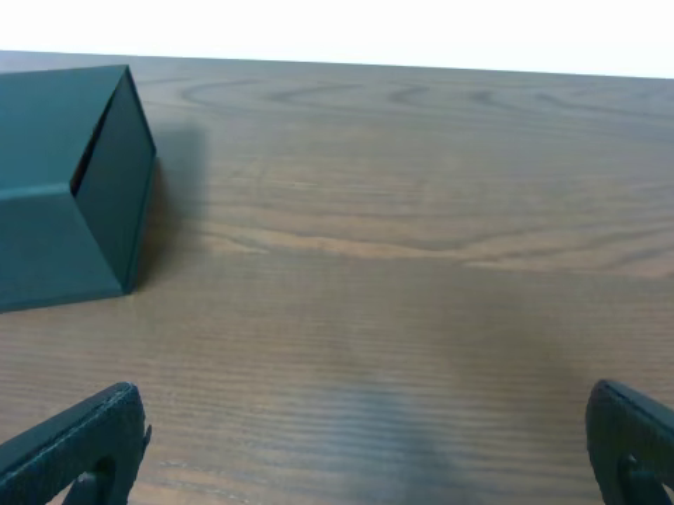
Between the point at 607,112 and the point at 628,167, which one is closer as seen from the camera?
the point at 628,167

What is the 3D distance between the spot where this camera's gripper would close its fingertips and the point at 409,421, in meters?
0.156

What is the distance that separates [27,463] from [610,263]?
345 mm

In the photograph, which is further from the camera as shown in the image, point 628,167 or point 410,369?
point 628,167

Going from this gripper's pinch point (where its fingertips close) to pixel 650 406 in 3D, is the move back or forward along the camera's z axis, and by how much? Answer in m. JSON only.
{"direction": "back", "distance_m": 0.019}

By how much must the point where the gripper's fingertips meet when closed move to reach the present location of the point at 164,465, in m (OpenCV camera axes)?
(-0.088, 0.070, 0.132)

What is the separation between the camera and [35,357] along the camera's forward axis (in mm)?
273

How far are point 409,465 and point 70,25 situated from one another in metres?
0.671

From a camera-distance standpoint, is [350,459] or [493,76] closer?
[350,459]

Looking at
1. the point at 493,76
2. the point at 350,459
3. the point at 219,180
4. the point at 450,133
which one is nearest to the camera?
the point at 350,459

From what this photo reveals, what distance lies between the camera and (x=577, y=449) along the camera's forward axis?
22.3 centimetres

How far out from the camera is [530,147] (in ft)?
1.392

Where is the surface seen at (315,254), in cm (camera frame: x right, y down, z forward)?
(-1.5, 0.1, 32.8)

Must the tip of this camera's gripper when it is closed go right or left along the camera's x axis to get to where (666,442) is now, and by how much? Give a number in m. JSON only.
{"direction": "right", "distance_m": 0.048}

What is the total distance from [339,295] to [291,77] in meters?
0.344

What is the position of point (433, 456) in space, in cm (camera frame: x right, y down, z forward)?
(4.8, 10.1, 22.4)

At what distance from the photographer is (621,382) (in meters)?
0.248

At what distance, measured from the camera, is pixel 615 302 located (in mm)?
289

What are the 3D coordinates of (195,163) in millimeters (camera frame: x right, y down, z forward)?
(-126, -80, 415)

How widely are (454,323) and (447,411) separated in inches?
2.35

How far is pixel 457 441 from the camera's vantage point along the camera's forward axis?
229 millimetres

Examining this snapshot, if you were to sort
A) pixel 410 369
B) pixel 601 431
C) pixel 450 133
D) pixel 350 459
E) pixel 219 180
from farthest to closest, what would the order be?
1. pixel 450 133
2. pixel 219 180
3. pixel 410 369
4. pixel 350 459
5. pixel 601 431

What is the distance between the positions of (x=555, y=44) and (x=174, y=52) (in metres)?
0.485

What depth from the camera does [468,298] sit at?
0.295 metres

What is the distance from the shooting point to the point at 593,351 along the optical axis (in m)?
0.263

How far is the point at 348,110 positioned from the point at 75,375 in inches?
13.82

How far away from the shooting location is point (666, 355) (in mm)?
259
